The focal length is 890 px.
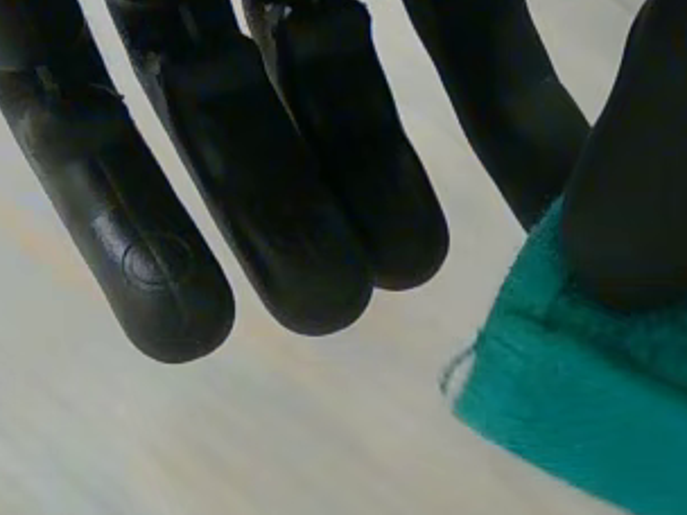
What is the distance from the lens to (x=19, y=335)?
0.566m

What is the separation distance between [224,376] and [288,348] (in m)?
0.042

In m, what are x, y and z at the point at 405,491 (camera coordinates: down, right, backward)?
(0.140, 0.037, -0.521)

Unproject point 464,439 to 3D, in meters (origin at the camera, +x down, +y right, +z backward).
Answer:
(0.109, 0.072, -0.520)

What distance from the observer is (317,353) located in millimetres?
539

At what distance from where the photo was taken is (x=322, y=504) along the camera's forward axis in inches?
20.75

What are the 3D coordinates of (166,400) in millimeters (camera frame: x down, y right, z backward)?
(89, -108, -548)

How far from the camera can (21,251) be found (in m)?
0.573

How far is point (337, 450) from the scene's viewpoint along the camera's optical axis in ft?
1.738

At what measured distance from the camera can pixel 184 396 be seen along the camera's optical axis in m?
0.547

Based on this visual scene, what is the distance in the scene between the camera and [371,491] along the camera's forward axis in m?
0.524

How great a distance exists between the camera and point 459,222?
53.7 centimetres

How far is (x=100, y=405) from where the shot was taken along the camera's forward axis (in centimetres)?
55.4

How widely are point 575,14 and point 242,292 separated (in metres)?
0.263
